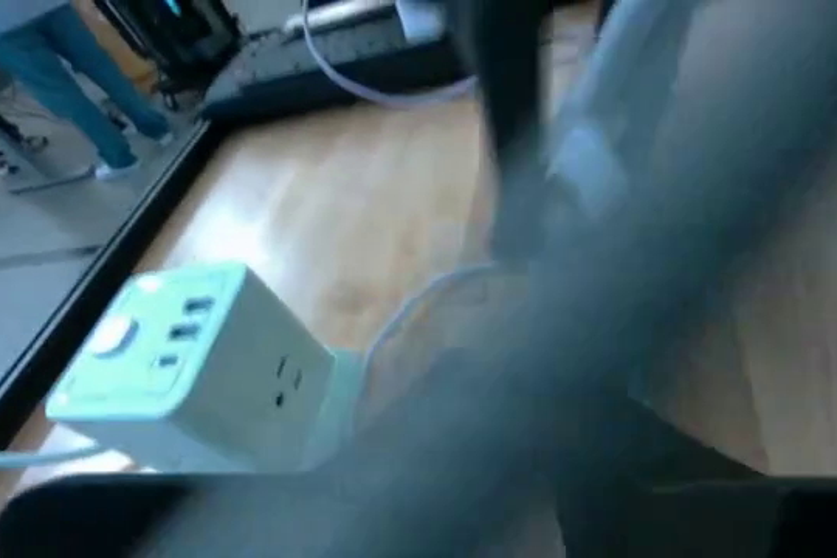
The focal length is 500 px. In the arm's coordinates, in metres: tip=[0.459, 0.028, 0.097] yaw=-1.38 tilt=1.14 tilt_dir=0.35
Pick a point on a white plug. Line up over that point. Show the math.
White plug: pixel (203, 386)
Going straight down, the gripper lands at: (577, 522)
Offset right in the picture ~ -0.108 m
Offset up in the picture ~ 0.030 m
Picture right, in the arm's axes = (cos(yaw), sin(yaw)) = (cos(-1.38), sin(-1.38)) = (0.190, -0.982)
Picture up, in the arm's axes = (-sin(yaw), cos(yaw)) = (0.982, 0.190)
Move = offset right * picture right + offset up * picture up = -0.108 * (0.190, -0.982) + 0.030 * (0.982, 0.190) = (0.009, 0.112) m
Target = tip + move = (0.459, 0.028) + (0.009, 0.112) = (0.468, 0.140) m
Distance to move = sqrt(0.009**2 + 0.112**2) = 0.112 m
Lined up to begin with (within 0.02 m)? 0.112 >= 0.02, so no
